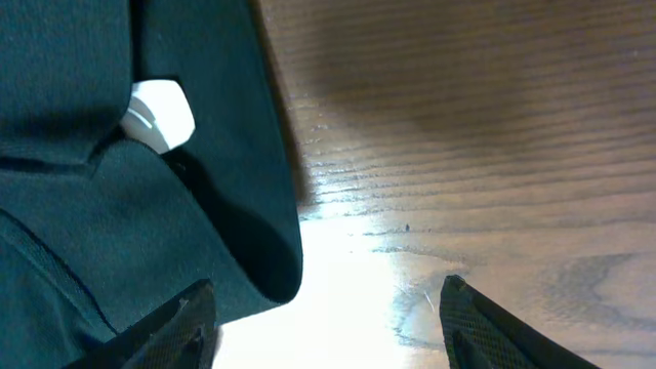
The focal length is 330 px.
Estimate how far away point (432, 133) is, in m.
0.152
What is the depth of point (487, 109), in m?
0.149
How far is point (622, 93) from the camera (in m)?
0.144
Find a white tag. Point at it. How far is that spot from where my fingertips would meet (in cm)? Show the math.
Where the fingertips would meet: at (324, 305), depth ≈ 9.5 cm
White tag: at (159, 116), depth ≈ 15.2 cm
Forward = object depth - fingertip depth = 15.2 - 9.5 = 5.7 cm
Right of the fingertips ≈ -7.6 cm
Down from the fingertips ≈ -6.6 cm
Straight-line distance = √(forward² + right² + down²) = √(5.7² + (-7.6)² + (-6.6)²) = 11.6 cm
